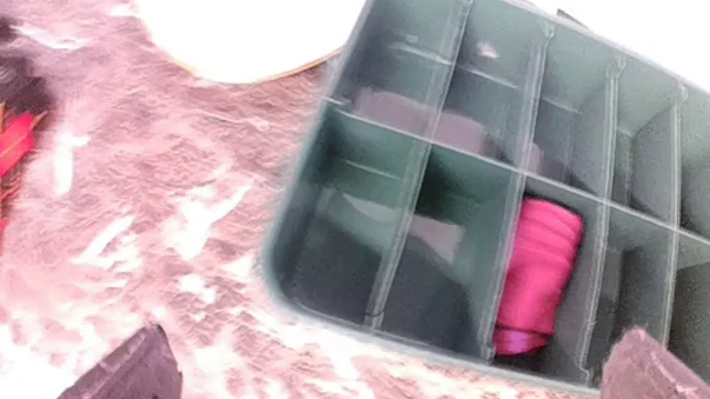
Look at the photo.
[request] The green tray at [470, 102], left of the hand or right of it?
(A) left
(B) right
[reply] (B)
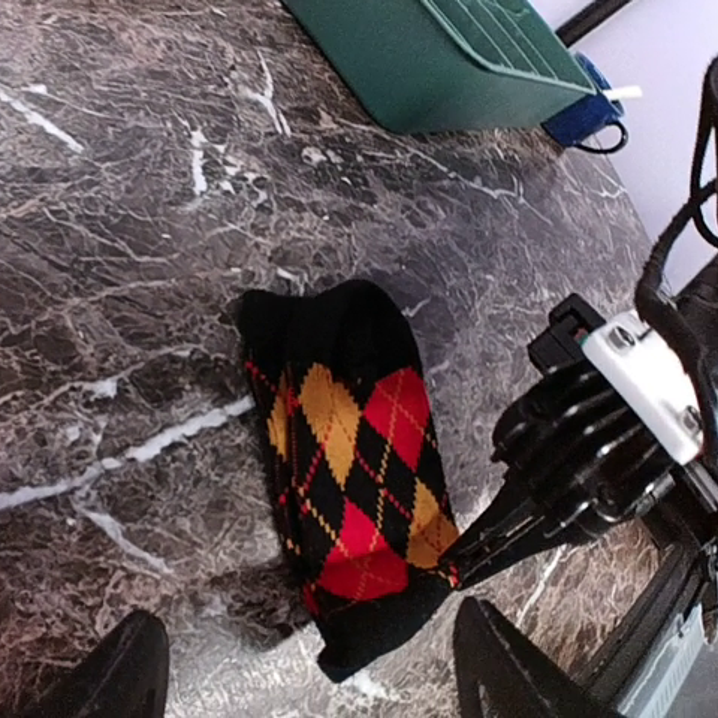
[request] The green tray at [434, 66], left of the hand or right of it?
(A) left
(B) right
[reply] (B)
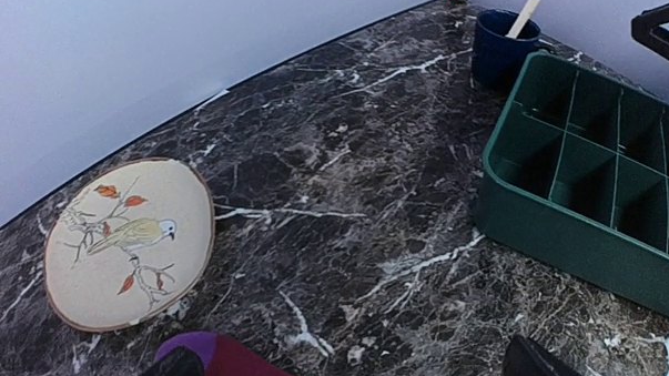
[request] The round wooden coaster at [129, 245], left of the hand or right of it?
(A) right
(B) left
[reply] (B)
